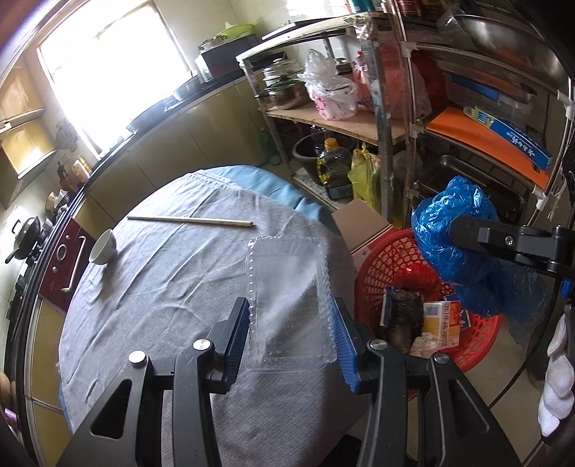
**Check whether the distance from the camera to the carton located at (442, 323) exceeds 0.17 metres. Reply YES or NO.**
YES.

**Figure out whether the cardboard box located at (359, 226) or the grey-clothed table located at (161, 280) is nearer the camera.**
grey-clothed table

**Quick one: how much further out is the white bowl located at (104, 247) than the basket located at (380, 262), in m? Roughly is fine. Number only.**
0.11

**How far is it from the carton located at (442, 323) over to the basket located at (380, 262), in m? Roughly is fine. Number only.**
0.15

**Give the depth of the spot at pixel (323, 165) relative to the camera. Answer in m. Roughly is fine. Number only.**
0.81

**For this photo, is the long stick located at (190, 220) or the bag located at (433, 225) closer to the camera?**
bag

